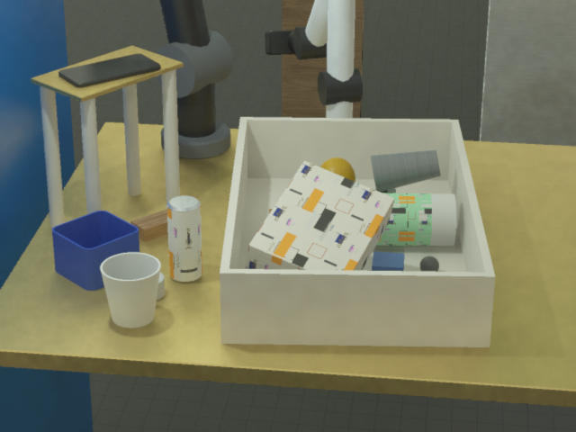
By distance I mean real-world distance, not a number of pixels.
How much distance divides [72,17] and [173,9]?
3.476m

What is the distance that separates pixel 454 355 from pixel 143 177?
810 millimetres

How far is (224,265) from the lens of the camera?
205.7cm

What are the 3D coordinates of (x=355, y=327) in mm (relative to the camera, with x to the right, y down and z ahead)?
(101, 164, 2071)

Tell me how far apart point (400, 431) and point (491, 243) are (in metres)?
0.982

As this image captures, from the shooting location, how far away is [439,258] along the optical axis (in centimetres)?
232.8

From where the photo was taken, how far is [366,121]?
2.559 metres

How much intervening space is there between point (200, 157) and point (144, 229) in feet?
1.153

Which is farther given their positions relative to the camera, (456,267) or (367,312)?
(456,267)

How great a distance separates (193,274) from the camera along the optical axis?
2249mm

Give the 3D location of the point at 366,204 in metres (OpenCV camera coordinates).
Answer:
(0.123, -0.018, 2.183)

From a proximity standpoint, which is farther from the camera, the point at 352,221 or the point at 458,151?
the point at 458,151

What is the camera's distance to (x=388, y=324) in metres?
2.068

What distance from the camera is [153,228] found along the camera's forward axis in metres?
2.385

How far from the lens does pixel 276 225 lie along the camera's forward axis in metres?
2.132

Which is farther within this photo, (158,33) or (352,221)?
(158,33)

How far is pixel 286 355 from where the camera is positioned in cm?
206.1

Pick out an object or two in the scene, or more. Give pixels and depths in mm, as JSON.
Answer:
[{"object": "cup", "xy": [131, 287], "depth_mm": 2084}]
